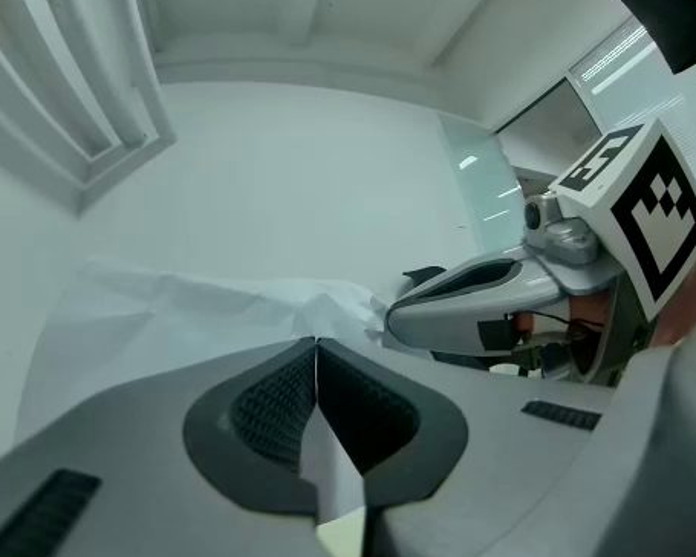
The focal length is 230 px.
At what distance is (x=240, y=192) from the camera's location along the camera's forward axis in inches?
42.95

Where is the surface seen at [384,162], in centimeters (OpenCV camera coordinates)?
(28.0, -81.0, 150.4)

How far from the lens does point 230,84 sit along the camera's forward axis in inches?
44.35

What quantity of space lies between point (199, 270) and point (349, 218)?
86.9 cm

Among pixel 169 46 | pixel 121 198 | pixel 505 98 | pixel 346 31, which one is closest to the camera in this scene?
pixel 121 198

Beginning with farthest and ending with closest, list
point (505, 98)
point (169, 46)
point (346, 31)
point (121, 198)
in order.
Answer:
point (505, 98)
point (346, 31)
point (169, 46)
point (121, 198)

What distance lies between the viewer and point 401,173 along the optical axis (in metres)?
1.547

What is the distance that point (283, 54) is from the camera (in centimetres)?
139.4

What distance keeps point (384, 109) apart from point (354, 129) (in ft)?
1.523

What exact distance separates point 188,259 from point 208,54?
1799 mm

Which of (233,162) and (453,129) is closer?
(233,162)

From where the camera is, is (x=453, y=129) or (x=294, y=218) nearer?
(x=294, y=218)

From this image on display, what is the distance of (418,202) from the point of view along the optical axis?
155.7 cm

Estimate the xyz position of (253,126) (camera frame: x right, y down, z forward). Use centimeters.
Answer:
(-58.5, -94.6, 115.7)

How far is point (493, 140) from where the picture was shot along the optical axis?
2.198 metres

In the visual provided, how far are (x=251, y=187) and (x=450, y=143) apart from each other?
184.3 cm

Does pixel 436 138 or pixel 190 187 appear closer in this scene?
pixel 190 187

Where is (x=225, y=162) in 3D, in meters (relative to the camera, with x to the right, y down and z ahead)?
(-0.688, -0.638, 1.071)

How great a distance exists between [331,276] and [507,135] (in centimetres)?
325.5

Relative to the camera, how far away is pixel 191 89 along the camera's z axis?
1.016 meters

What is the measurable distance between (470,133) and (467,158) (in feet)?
1.440

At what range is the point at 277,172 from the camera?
1.186 meters

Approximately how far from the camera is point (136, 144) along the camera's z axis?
86.6cm
